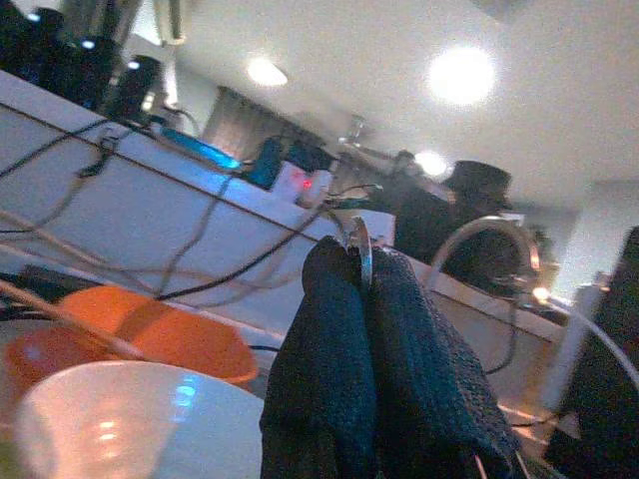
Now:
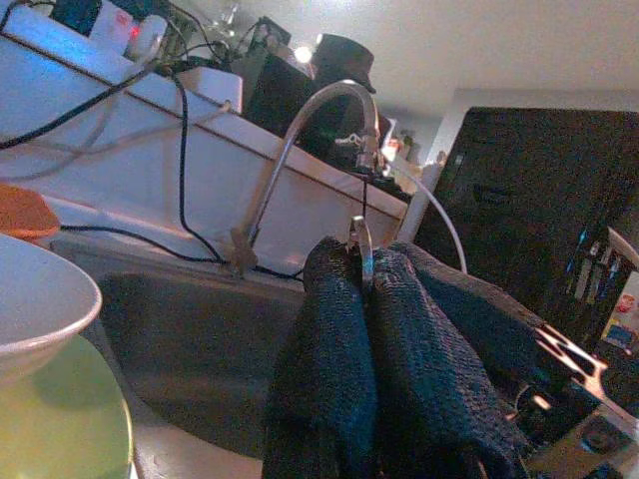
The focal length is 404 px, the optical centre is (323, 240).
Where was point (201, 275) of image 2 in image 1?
hidden
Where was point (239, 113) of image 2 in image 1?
[391, 245]
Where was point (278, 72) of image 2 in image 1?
[421, 203]
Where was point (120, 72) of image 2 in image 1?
[296, 219]
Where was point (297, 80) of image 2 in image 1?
[438, 209]
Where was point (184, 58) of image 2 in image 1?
[341, 198]
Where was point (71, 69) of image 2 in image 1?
[261, 219]
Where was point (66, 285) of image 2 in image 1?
hidden
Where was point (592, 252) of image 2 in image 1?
out of view
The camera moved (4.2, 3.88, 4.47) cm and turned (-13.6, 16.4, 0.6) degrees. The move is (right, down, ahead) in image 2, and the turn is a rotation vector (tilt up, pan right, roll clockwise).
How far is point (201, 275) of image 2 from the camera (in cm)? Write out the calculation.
Match in image 1: hidden, so can't triangulate
Depth ~ 56.3 cm
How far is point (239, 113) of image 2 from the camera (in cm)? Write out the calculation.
Match in image 1: (391, 245)
Lens distortion: small
With the camera's turn undone = (391, 245) rotated by (13.6, -16.4, -0.6) degrees = (274, 147)
Disparity in x = 274 - 239 = 35 px
Pixels from centre = 274 - 323 = -49 px
Depth = (focal length * move right - pixels from centre * move ahead) / disparity = (404 * 4.2 - (-49) * 4.47) / 35 = (1696.8 - (-219.03)) / 35 = 1915.83 / 35 = 54.7 cm
